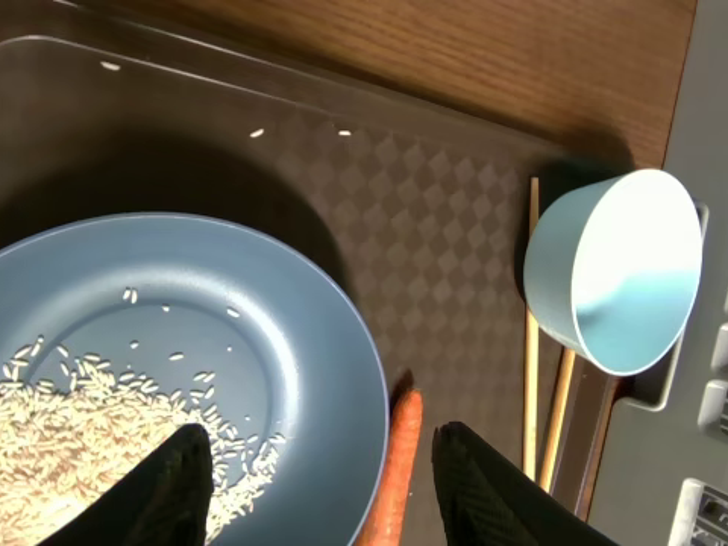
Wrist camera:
**Question:** Seen from my wrist camera, is the carrot above or below my line, and how far, in cm?
**Answer:** Down 16.9cm

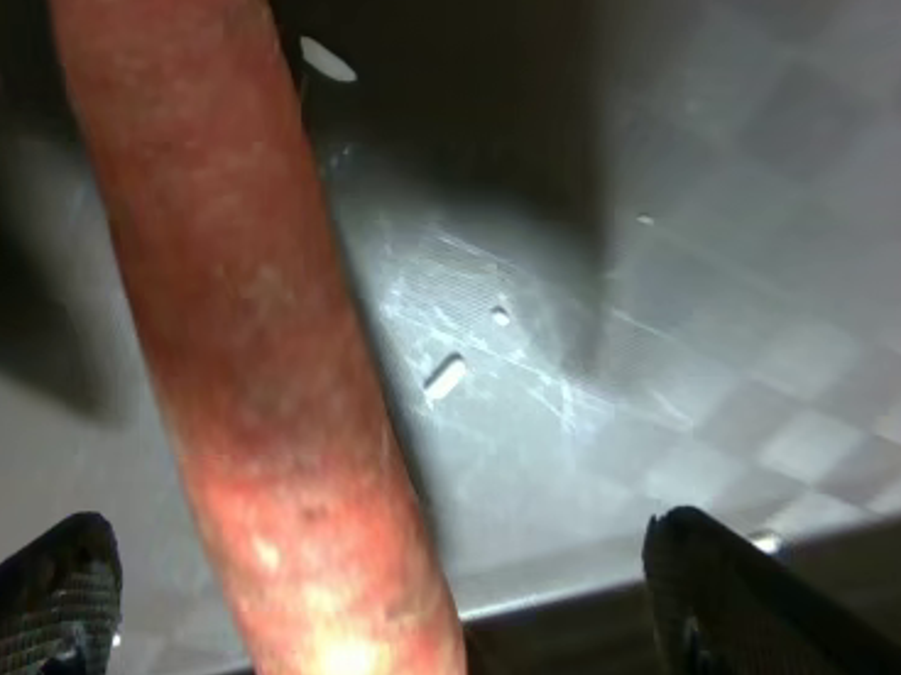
**Question:** Seen from my wrist camera, is the carrot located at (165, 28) above or below my line, and how far, in cm?
**Answer:** Up 6.2cm

